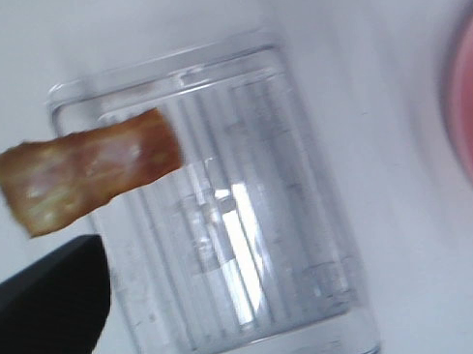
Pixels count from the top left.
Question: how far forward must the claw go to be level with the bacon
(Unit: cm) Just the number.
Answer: 11.5

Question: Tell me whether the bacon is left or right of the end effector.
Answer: left

